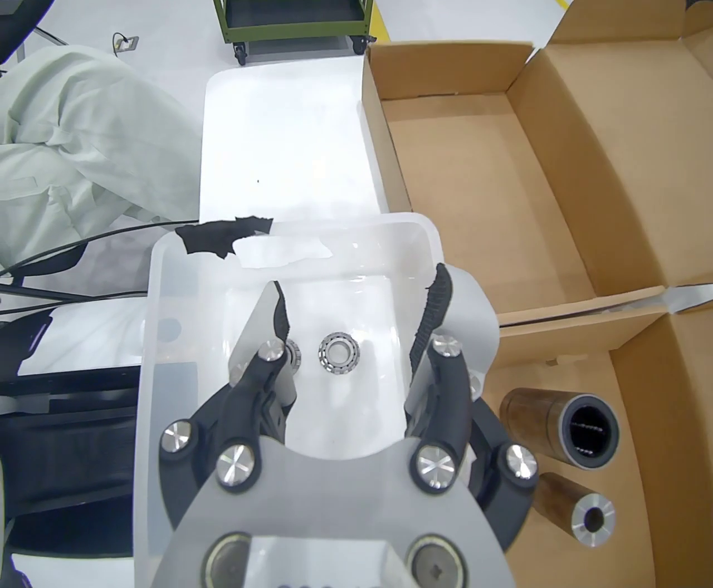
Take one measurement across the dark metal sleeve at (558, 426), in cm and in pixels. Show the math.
Actual size ≈ 4.8 cm
Edges: (555, 459), (562, 391)
Size in pixels = √((562 − 555)² + (459 − 391)²) = 68 px
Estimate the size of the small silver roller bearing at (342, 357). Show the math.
Actual size ≈ 3.8 cm
Edges: (324, 338), (353, 368)
Size in pixels = √((353 − 324)² + (368 − 338)²) = 42 px
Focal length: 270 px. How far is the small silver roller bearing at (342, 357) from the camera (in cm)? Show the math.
Distance from the camera = focal length × actual size / size in pixels = 270 × 3.8 / 42 = 24.4 cm
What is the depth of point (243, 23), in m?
1.078
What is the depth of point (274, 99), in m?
0.345
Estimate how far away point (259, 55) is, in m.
1.212
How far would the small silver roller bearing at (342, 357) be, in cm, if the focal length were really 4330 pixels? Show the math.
Distance from the camera = focal length × actual size / size in pixels = 4330 × 3.8 / 42 = 391.8 cm
